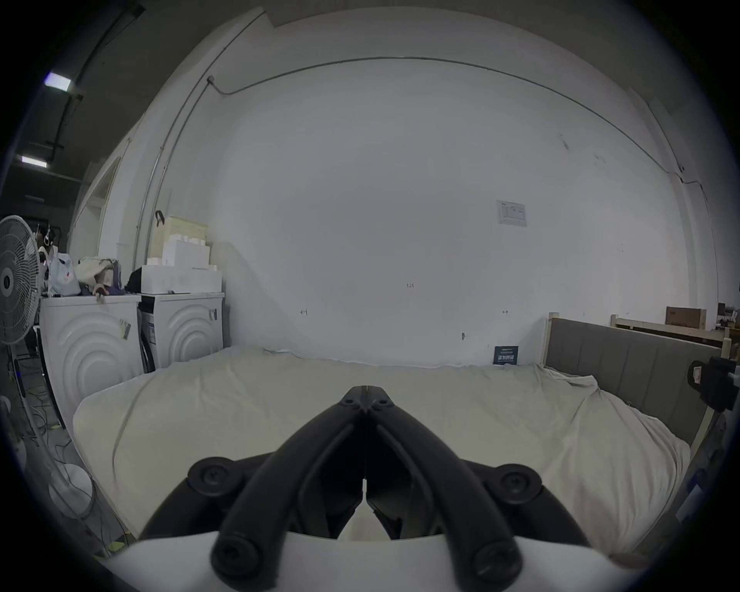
From where this photo was taken, how far away is the spot at 470,197? Roughly is fine. ~1.2 m.
How far is the spot at 256,229 from where the picture was taken? Roughly is fine. ~1.4 m.
The spot at 330,239 vs the spot at 505,455: is the first one farther from the camera? True or false? True.
Tell me the distance from the viewpoint to the spot at 395,204. Roughly is fine. ~1.3 m.
What's the depth to the spot at 232,325? Roughly is fine. ~1.4 m.
Q: distance between the spot at 256,229 and the spot at 232,325? Roughly is fine. ~0.7 m.
The spot at 330,239 is how far from the spot at 416,437? Roughly is fine. ~1.3 m.
quick q: the spot at 416,437 under 0.04 m from the cam? True or false? False.
